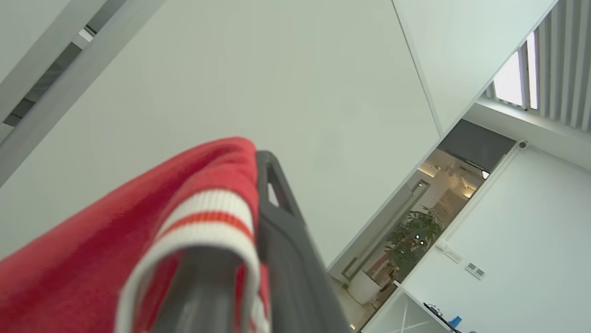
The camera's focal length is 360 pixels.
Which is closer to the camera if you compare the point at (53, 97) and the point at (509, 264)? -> The point at (53, 97)
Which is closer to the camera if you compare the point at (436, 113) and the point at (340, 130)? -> The point at (340, 130)
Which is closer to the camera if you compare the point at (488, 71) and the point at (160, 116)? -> The point at (160, 116)
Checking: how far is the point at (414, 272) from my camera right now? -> Roughly 359.2 centimetres
